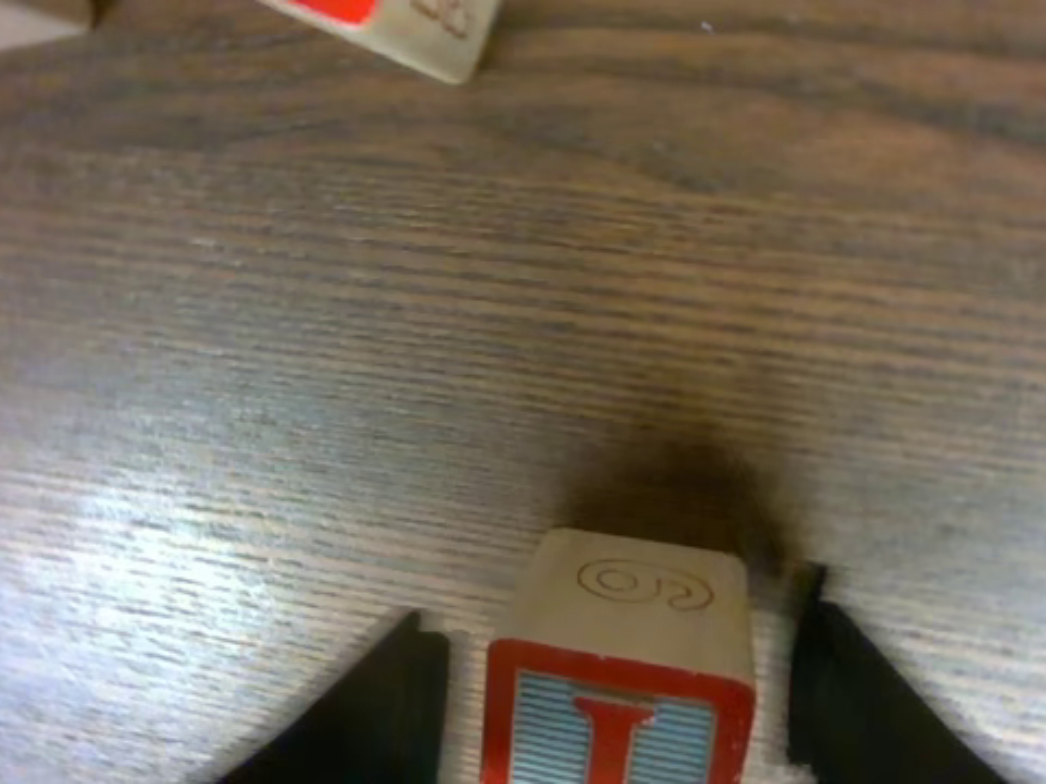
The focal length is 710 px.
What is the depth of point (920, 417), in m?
0.094
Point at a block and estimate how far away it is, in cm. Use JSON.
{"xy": [619, 652], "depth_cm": 7.6}
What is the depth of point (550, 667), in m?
0.076
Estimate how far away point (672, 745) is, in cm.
7.6
